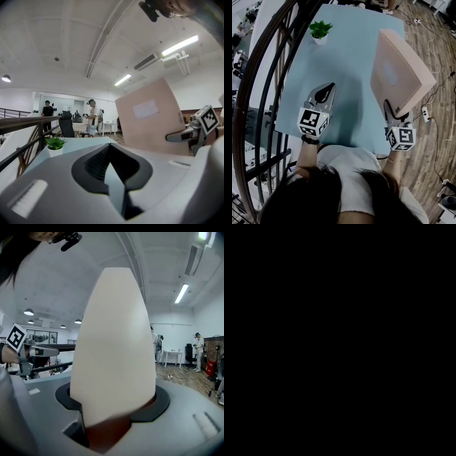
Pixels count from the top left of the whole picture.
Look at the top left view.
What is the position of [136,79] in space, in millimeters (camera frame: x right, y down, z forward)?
(1457, -1892, 3541)

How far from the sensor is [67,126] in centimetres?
113.0

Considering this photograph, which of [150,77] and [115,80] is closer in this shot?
[150,77]

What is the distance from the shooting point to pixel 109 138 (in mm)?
974

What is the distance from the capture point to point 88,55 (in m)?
2.171

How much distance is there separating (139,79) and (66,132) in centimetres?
415.2

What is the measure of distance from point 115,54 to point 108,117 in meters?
3.318

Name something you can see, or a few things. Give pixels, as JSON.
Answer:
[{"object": "folder", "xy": [153, 118]}]

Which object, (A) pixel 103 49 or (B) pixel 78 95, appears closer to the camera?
(A) pixel 103 49

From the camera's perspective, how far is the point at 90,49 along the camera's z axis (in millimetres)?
1923

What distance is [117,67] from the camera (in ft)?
9.325

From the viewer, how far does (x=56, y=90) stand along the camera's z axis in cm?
273.1

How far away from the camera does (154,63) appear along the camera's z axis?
1696 millimetres

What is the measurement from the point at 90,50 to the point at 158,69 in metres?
2.660

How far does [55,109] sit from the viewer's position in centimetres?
399.4

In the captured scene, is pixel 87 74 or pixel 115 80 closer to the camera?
pixel 87 74

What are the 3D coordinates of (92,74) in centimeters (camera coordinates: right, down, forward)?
(-108.4, -212.5, 338.7)

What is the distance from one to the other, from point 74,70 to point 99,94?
2068 mm
